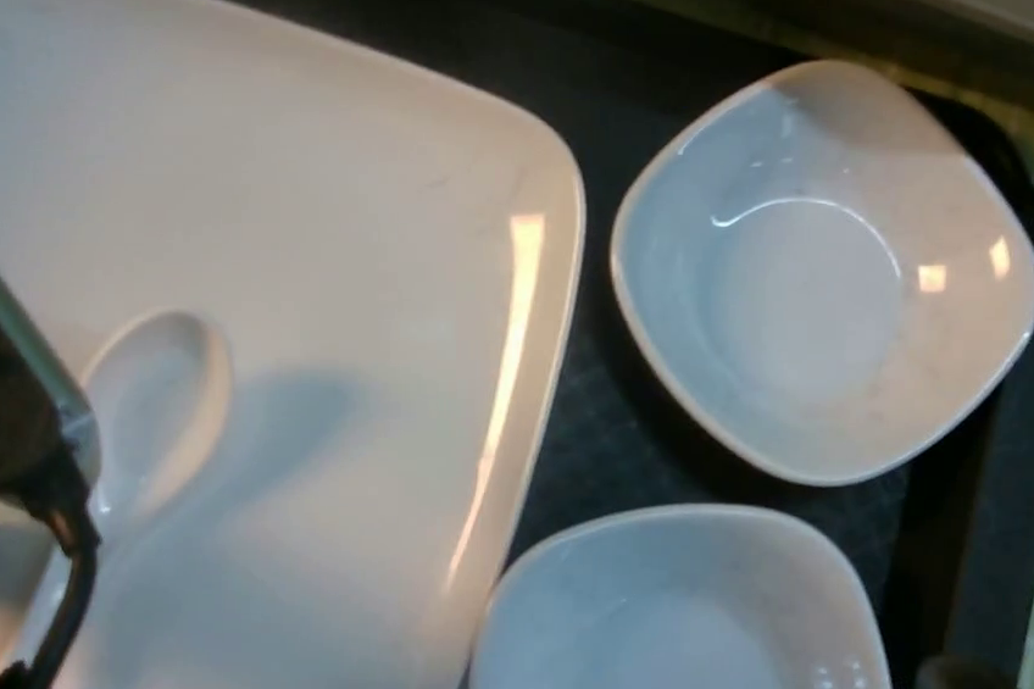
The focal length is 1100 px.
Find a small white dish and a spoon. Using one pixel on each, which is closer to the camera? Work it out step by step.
Small white dish: pixel (826, 271), depth ≈ 37.6 cm
Spoon: pixel (159, 371), depth ≈ 34.1 cm
Compare the depths: 34.1 < 37.6
Answer: spoon
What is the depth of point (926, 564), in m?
0.355
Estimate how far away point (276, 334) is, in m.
0.348
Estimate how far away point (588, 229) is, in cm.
36.7
